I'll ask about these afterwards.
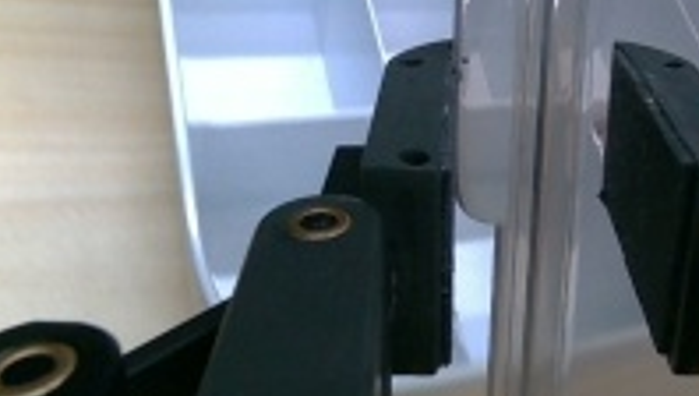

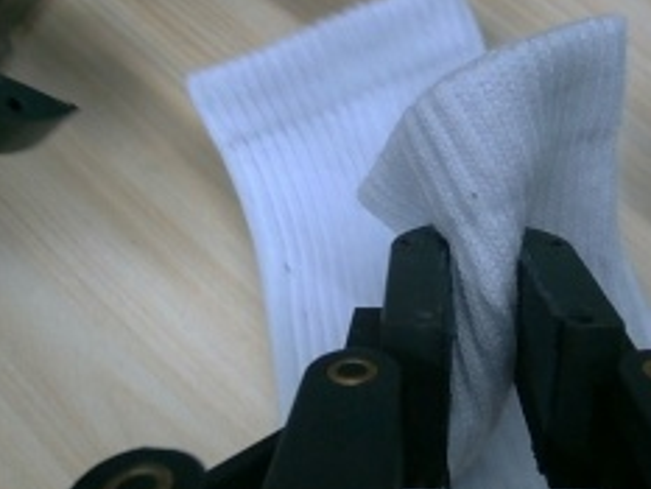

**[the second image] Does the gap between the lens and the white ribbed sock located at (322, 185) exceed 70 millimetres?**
yes

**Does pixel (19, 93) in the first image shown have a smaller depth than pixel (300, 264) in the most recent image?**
no

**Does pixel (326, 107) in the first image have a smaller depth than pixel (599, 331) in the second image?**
no

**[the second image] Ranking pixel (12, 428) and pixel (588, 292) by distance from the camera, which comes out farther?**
pixel (12, 428)

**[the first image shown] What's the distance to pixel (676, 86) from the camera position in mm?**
89 millimetres

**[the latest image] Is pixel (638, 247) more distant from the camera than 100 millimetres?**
yes

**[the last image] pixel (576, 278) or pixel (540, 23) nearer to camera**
pixel (576, 278)

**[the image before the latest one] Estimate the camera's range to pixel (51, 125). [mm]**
263 millimetres

